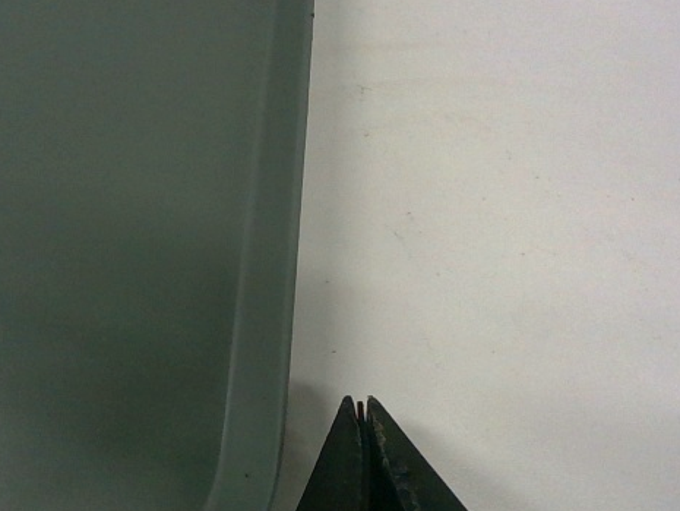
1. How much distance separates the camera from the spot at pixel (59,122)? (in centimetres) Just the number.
13.4
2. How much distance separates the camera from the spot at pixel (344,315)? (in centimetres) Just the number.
12.4
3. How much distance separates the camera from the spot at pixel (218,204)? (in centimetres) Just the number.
13.0
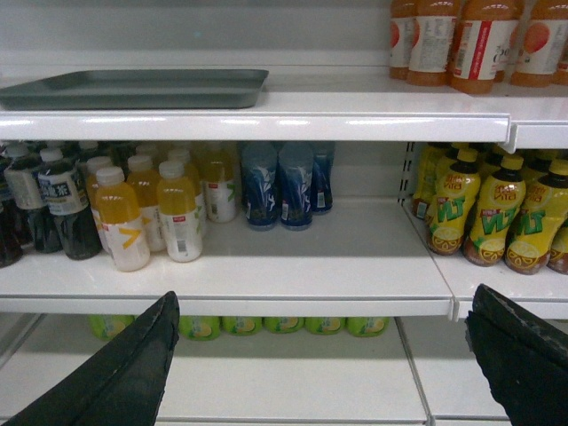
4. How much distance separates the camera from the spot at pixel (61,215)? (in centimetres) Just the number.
61.8
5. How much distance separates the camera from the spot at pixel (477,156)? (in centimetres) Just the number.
62.6
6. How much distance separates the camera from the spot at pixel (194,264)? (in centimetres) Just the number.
65.4
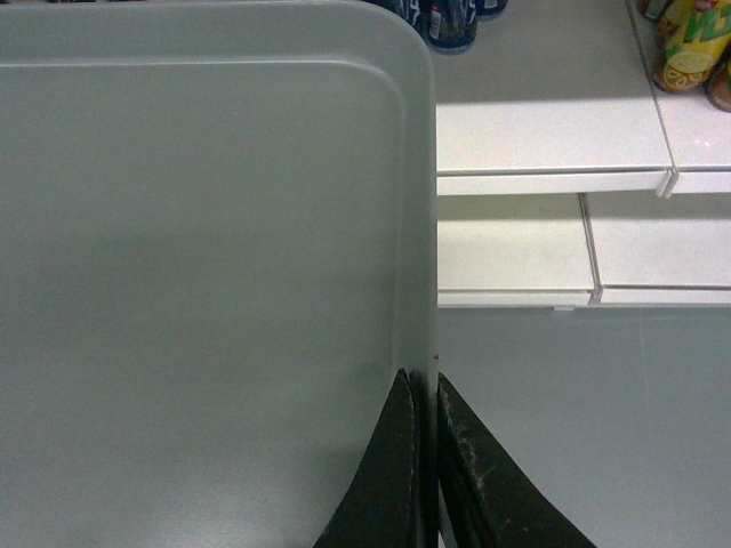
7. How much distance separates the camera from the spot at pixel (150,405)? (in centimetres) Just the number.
10.5
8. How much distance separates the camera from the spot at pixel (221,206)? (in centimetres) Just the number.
12.9
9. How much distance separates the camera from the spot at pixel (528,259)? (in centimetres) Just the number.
78.9
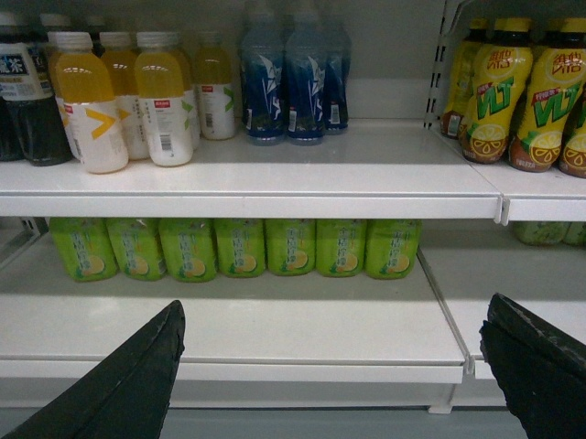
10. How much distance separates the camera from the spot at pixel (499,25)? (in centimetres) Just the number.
52.4
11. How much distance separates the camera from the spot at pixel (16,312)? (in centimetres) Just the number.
65.9
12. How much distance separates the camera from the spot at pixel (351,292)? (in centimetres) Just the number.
71.0
